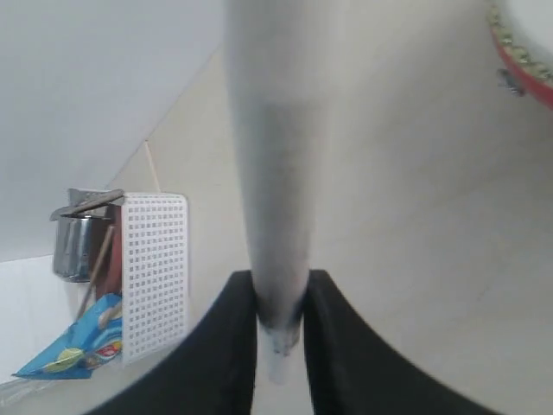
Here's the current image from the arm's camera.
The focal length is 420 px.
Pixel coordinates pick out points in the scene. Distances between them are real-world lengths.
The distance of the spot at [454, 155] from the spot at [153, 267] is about 370 mm.
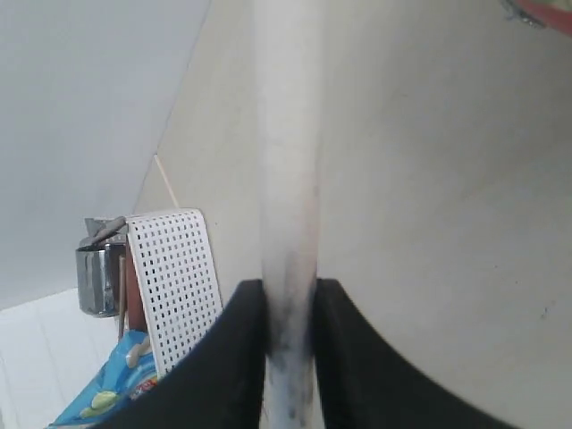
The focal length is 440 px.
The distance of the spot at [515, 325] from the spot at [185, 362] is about 219 mm.
